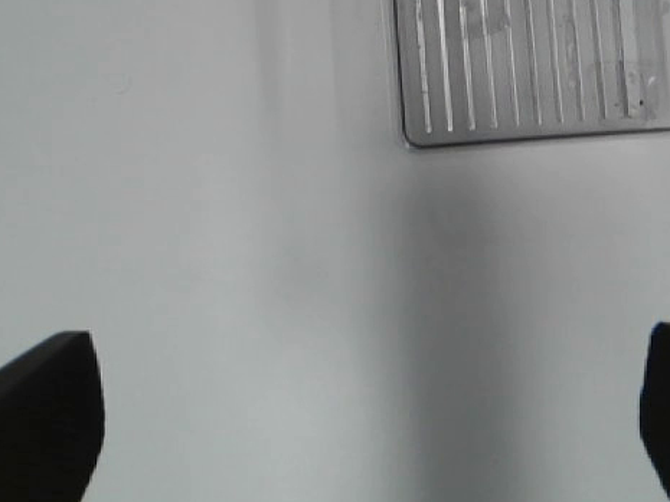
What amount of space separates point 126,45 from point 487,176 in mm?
189

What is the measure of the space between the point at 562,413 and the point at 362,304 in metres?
0.109

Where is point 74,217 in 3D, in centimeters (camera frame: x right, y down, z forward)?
(-12.5, -1.6, 35.1)

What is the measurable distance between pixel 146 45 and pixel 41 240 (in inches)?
4.21

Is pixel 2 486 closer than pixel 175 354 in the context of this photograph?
Yes

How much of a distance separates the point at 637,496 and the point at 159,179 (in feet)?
0.903

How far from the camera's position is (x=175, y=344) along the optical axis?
35.1cm

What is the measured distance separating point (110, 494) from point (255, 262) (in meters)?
0.126

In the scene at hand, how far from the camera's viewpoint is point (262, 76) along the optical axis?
0.348 m

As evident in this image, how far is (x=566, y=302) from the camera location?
34.6 centimetres

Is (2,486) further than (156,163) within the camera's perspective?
No

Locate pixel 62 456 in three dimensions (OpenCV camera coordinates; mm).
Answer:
(-40, 30, 111)

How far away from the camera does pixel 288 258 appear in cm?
34.9

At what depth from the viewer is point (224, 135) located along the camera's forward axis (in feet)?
1.144

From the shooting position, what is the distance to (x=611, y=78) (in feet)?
1.125

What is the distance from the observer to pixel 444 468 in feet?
1.141

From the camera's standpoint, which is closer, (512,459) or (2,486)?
(2,486)

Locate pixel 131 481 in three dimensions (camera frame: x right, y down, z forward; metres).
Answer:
(-0.095, 0.107, 0.352)

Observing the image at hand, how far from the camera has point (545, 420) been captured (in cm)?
34.6

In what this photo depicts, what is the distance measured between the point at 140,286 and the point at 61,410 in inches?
9.73

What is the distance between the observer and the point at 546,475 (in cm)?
34.6
